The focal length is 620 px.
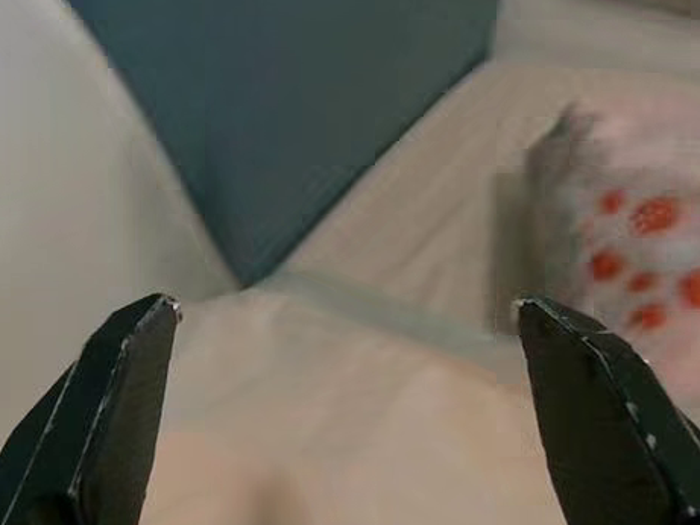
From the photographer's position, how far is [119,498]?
7.8 cm

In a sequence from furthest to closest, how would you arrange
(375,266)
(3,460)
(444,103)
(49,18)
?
1. (444,103)
2. (375,266)
3. (49,18)
4. (3,460)

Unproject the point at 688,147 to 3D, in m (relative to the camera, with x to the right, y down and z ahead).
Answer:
(0.293, -0.100, 0.558)

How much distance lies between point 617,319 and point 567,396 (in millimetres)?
401

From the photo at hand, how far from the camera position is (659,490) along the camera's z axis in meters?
0.072

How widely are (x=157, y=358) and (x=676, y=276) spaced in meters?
0.428

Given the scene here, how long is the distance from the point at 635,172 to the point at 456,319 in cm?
20.2

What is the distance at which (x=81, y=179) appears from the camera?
1.066ft

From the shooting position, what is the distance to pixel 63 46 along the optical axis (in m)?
0.305

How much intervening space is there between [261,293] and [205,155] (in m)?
0.180

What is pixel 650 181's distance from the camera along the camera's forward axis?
53.0 cm

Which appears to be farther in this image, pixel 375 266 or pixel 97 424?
pixel 375 266

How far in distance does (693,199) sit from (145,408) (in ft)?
1.625

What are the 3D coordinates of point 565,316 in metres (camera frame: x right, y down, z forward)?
(0.034, 0.008, 0.101)

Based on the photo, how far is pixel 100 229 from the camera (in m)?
0.340

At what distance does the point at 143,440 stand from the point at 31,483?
0.079 feet

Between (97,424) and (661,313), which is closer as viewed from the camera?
(97,424)

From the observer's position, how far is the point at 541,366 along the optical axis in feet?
0.349

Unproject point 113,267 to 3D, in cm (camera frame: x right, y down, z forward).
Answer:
(-13.7, 0.3, 35.4)

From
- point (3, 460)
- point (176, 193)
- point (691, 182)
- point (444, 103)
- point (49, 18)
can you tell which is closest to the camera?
point (3, 460)

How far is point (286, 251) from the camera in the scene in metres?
0.605

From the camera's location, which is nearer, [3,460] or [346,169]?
[3,460]

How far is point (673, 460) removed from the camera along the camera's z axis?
0.240ft
